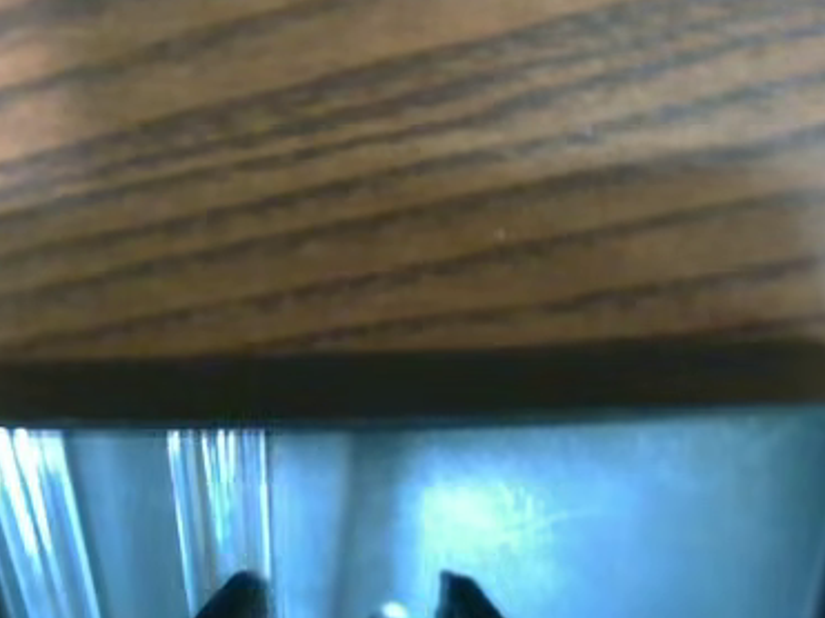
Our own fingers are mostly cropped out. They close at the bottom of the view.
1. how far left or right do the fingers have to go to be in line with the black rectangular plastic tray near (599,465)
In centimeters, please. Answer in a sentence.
The lateral move that lines the hand up with the black rectangular plastic tray near (599,465) is 4.2 centimeters right.
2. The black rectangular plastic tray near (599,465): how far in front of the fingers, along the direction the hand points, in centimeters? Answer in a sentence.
Along the tool axis, the black rectangular plastic tray near (599,465) sits beyond the tool tip by 4.0 centimeters.
